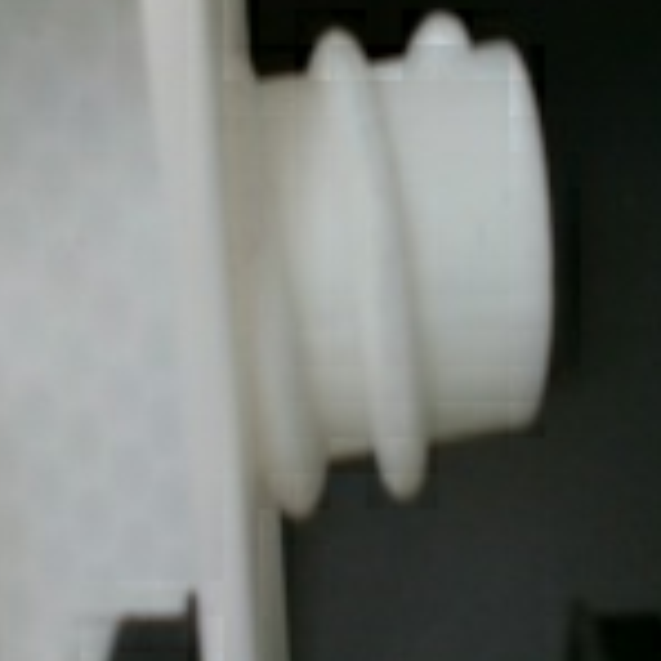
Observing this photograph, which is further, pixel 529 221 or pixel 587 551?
pixel 587 551

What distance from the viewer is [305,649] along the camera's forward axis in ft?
0.360

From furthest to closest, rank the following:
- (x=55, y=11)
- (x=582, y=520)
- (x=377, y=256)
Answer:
(x=582, y=520) → (x=55, y=11) → (x=377, y=256)

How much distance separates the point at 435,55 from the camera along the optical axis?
0.063 meters

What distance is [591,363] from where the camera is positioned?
103 millimetres

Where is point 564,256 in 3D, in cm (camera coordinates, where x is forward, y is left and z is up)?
(9.9, -3.3, 0.6)

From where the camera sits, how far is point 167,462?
3.97 inches

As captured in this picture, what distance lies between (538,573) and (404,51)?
50 millimetres

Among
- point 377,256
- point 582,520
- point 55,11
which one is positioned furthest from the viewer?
point 582,520

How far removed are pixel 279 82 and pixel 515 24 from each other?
42mm

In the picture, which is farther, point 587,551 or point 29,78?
point 587,551

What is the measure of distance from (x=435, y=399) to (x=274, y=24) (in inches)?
1.62

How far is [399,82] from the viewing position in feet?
0.202

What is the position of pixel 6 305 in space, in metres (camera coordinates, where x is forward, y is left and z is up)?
(0.094, 0.043, 0.002)

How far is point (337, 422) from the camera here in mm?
62

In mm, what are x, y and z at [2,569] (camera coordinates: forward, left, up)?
(102, 47, -19)

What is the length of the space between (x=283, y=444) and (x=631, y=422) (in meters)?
0.066

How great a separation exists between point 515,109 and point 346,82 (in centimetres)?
1.5

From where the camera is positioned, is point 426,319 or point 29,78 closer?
point 426,319

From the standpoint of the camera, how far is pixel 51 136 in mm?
90

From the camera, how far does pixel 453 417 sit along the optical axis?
64 millimetres

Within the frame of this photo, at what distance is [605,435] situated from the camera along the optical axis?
105mm

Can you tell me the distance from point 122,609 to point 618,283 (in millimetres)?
77
